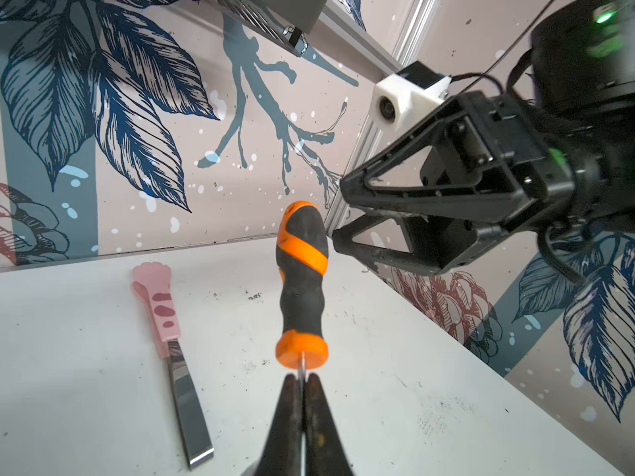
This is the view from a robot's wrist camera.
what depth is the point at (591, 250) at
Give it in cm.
48.6 centimetres.
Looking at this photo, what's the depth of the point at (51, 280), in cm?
30.6 centimetres.
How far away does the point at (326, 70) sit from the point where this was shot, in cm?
53.8 centimetres.
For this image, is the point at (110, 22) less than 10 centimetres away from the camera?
No.
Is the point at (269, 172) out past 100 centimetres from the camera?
No.
